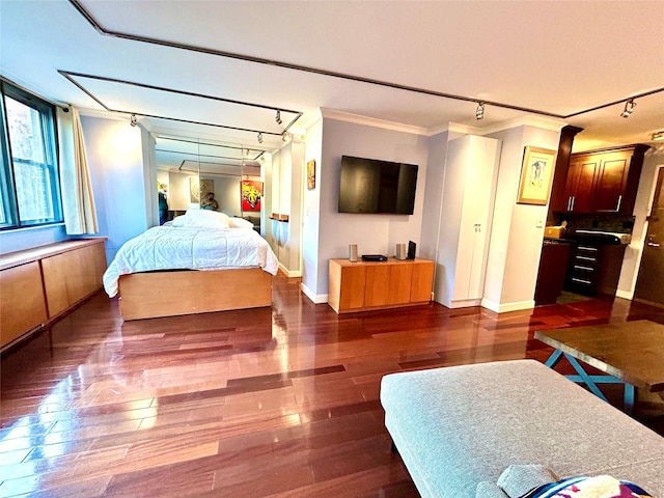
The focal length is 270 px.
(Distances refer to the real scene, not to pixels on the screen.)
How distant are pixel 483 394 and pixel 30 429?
7.98 ft

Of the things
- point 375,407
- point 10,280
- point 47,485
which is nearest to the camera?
point 47,485

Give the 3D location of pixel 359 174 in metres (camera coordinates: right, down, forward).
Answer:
(0.35, -0.96, 3.52)

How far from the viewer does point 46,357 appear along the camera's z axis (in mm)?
2215

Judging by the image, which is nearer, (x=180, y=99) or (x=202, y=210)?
(x=180, y=99)

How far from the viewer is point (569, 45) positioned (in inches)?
71.8

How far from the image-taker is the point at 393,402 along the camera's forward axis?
1295mm

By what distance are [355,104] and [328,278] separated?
2110mm

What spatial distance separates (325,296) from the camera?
3684 mm

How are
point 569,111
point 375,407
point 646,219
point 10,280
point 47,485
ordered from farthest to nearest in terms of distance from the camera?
point 646,219
point 569,111
point 10,280
point 375,407
point 47,485

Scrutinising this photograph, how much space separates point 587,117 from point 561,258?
1.83 m

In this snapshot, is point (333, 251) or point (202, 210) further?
point (202, 210)

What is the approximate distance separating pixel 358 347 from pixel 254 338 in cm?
100

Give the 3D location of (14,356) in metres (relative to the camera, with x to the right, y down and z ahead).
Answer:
(-2.58, 0.87, 2.21)

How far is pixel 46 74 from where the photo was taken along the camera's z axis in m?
2.61

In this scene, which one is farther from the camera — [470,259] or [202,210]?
[202,210]

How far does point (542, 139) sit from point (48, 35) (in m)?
4.79

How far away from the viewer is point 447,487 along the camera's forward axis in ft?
2.89

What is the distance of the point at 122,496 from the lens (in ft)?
3.96

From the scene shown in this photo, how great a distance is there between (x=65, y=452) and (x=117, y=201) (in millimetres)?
3601

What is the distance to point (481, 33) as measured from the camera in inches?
68.7

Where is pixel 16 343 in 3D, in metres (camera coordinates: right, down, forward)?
(-2.72, 0.82, 2.35)

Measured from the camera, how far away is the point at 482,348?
2.65 meters
